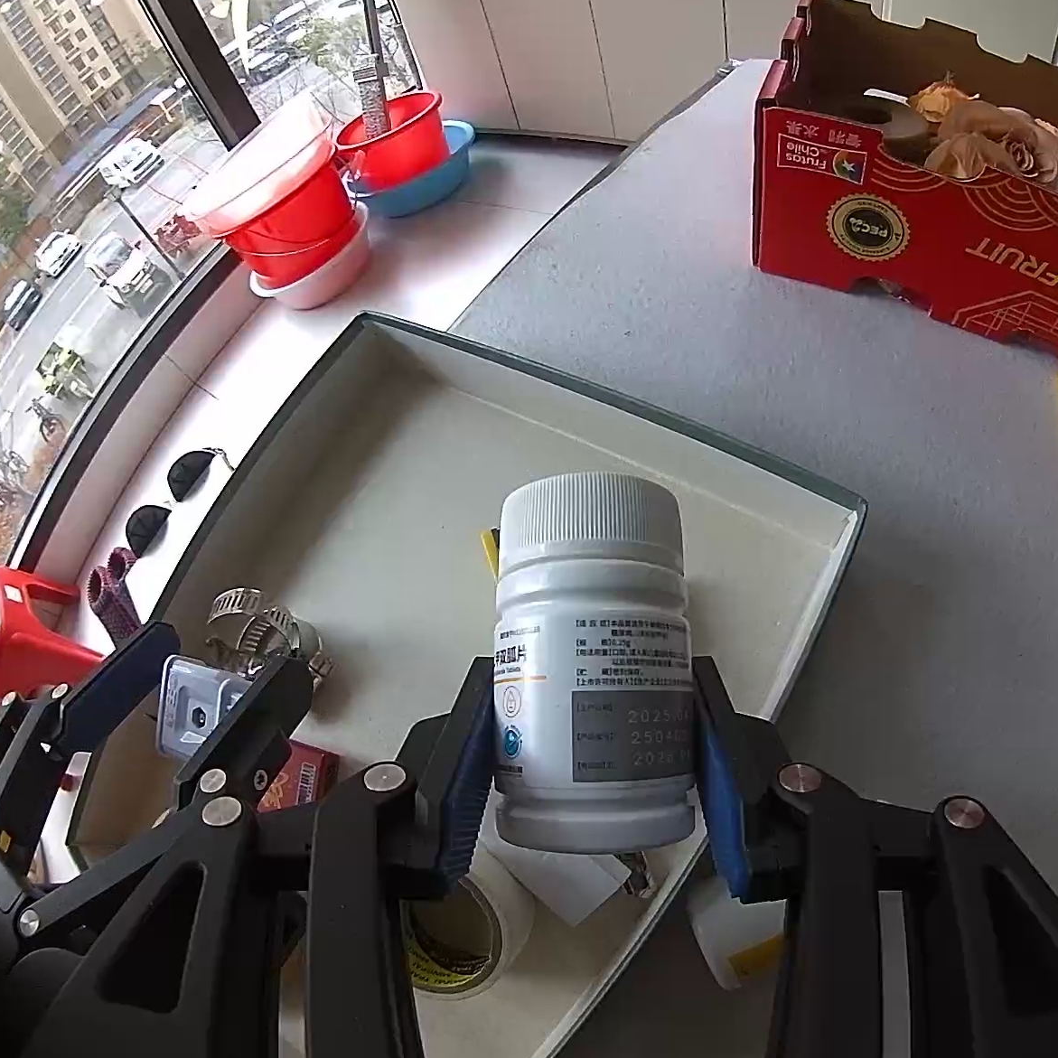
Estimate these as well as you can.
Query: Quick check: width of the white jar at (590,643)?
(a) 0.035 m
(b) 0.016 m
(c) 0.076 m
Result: (a)
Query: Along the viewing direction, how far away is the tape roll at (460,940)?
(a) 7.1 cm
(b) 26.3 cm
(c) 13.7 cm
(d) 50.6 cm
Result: (c)
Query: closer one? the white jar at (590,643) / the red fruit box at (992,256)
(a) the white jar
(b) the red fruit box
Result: (a)
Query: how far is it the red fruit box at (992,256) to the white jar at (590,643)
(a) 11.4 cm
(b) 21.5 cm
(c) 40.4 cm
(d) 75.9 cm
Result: (b)
